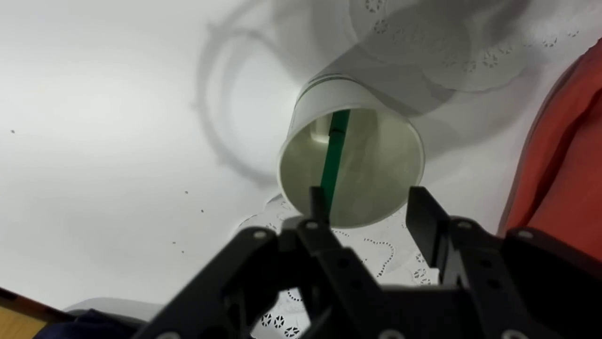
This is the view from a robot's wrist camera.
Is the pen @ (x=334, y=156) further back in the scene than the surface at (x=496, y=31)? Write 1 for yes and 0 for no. 0
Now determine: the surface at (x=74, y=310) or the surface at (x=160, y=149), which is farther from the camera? The surface at (x=74, y=310).
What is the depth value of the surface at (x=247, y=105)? 29.3 cm.
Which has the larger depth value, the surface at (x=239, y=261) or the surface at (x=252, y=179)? The surface at (x=252, y=179).
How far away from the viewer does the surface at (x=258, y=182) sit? 33.4 cm.
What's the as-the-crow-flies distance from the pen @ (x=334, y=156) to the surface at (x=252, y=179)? 12.7 cm.
